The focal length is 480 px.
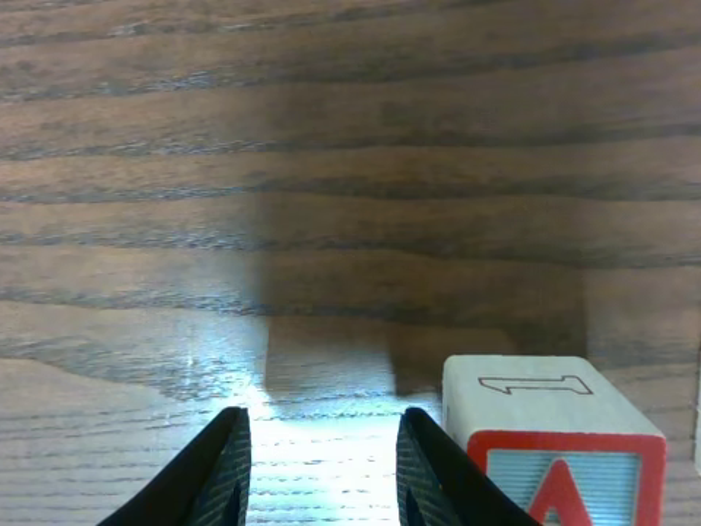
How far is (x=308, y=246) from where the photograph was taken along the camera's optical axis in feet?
0.331

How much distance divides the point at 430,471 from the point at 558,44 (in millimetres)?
79

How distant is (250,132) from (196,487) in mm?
67

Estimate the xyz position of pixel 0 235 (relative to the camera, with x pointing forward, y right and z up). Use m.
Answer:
(0.104, -0.081, 0.006)

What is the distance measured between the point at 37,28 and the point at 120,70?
0.066 feet

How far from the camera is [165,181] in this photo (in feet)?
0.327

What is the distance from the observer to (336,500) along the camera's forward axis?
113 millimetres

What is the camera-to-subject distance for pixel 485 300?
10.1 cm

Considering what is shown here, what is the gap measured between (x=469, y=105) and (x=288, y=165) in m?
0.038

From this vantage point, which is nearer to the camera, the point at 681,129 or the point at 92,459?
the point at 681,129

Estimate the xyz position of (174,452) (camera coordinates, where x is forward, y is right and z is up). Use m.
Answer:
(0.113, -0.043, -0.046)

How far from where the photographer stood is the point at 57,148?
10.0cm

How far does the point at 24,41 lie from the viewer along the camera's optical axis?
0.313ft

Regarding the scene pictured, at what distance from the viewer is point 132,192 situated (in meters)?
0.101

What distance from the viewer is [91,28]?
0.094 meters

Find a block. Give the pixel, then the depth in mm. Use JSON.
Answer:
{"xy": [552, 453], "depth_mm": 77}

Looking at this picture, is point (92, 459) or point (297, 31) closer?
point (297, 31)
